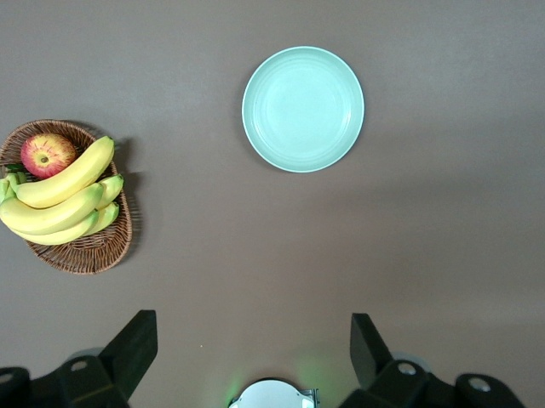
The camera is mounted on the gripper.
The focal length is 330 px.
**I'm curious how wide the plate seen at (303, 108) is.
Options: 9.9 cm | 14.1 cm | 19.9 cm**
19.9 cm

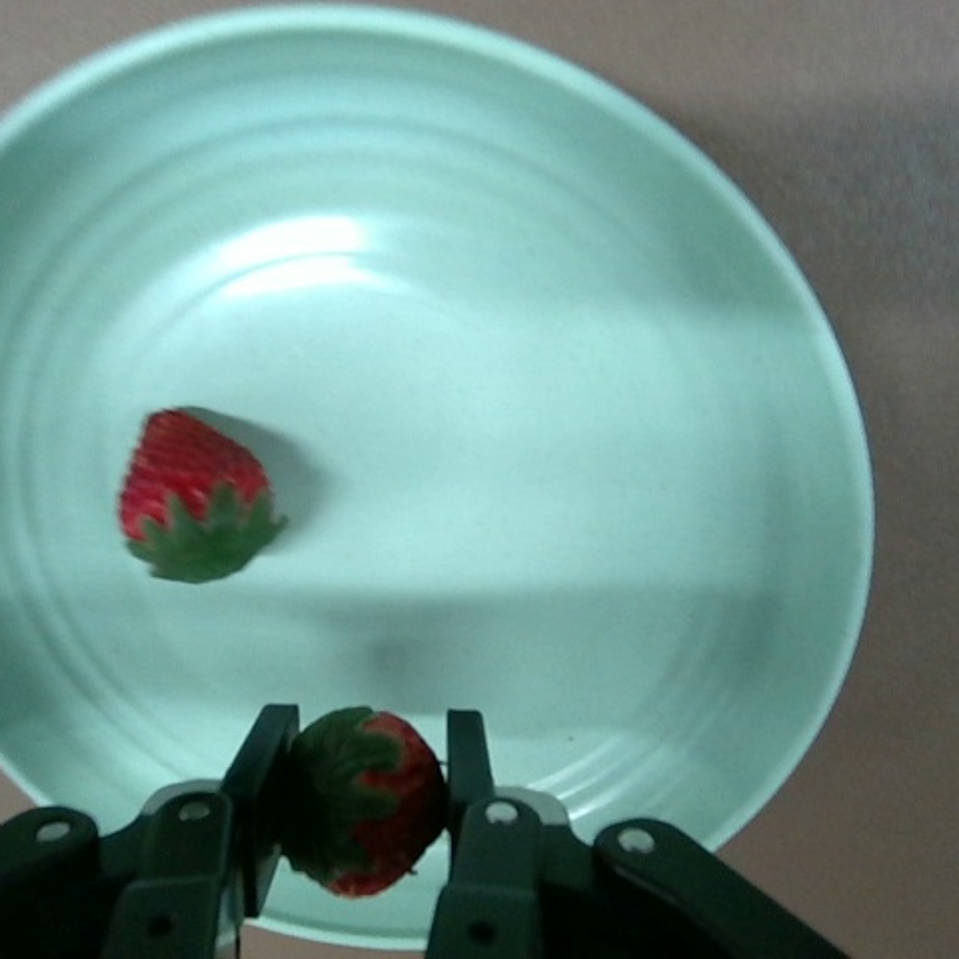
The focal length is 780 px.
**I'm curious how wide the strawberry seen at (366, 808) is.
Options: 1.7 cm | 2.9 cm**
2.9 cm

